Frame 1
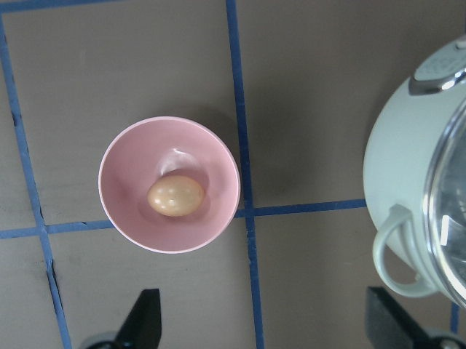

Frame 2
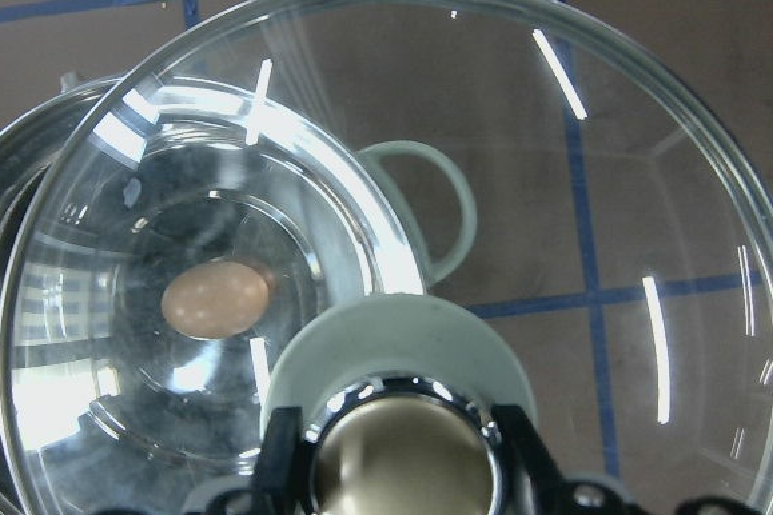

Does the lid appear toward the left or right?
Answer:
right
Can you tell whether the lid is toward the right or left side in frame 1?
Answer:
right
